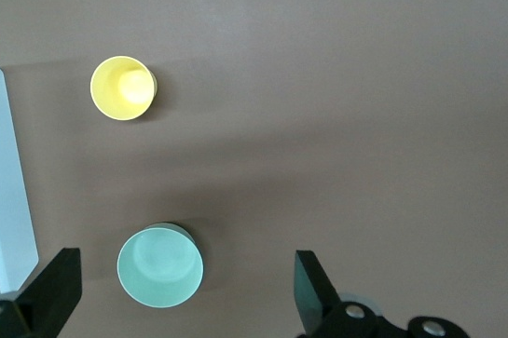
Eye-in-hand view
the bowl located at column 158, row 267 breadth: 11.8 cm
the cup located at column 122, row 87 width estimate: 8.6 cm
